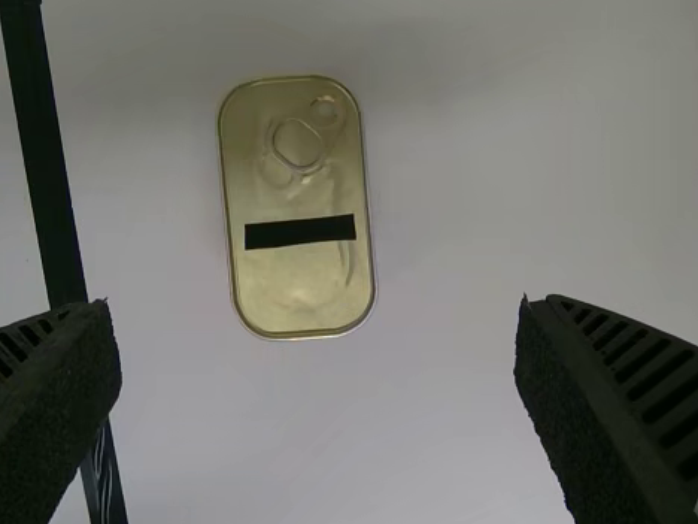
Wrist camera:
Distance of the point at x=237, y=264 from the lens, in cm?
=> Somewhere near 23.0 cm.
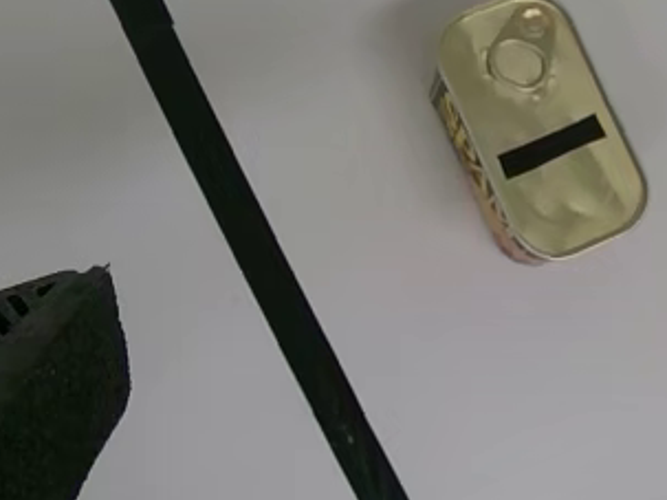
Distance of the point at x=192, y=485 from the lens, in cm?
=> Somewhere near 35.1 cm.
